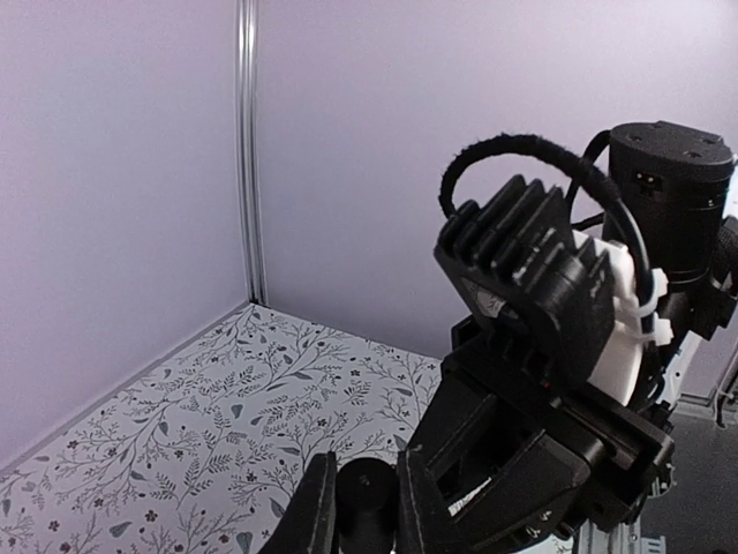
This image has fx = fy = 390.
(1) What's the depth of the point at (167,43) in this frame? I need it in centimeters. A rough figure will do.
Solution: It's about 53 centimeters away.
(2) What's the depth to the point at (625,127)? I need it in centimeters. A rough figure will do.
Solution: About 14 centimeters.
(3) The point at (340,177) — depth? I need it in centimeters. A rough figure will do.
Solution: It's about 71 centimeters away.
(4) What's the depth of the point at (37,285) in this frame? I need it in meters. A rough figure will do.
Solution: That's 0.42 meters.
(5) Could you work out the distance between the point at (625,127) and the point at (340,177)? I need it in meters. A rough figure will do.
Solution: Roughly 0.60 meters.
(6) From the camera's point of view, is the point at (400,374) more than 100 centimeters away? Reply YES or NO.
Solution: NO
